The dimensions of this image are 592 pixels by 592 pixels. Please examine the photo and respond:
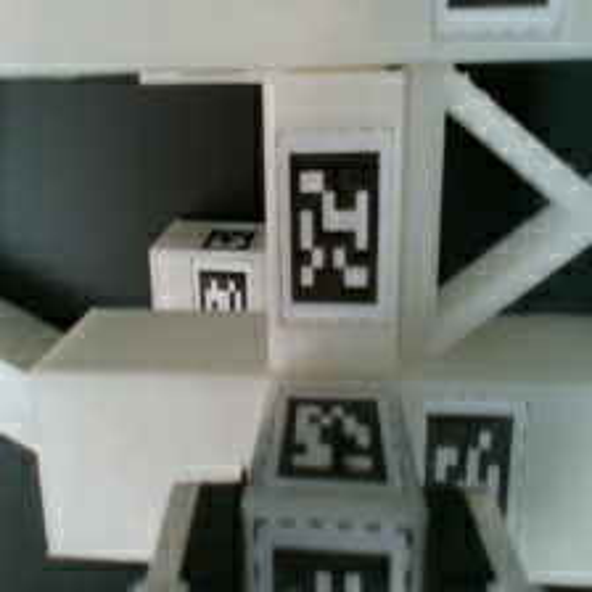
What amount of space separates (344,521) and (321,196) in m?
0.046

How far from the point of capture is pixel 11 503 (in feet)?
0.760

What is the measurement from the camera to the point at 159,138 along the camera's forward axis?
0.195m

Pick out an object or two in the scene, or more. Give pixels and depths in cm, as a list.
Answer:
- slab (146, 371): 9.4 cm

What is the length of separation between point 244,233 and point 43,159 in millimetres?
103

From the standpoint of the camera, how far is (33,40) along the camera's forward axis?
0.098 metres

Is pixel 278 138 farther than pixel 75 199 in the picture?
No

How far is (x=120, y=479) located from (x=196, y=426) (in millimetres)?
20

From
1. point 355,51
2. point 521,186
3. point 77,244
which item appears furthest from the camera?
point 77,244

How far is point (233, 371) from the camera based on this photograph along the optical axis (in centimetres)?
9.3

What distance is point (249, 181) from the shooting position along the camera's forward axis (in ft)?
0.637

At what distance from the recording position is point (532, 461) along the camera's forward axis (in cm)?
8.9

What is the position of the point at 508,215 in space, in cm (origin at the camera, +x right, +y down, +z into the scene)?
(9.3, -1.9, 18.6)

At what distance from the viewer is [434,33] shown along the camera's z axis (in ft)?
0.295

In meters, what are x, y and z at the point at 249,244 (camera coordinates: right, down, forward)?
(-0.021, -0.011, 0.171)

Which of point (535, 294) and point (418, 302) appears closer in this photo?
point (418, 302)

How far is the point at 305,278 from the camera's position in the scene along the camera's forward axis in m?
0.101

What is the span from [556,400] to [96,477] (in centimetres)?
10.2
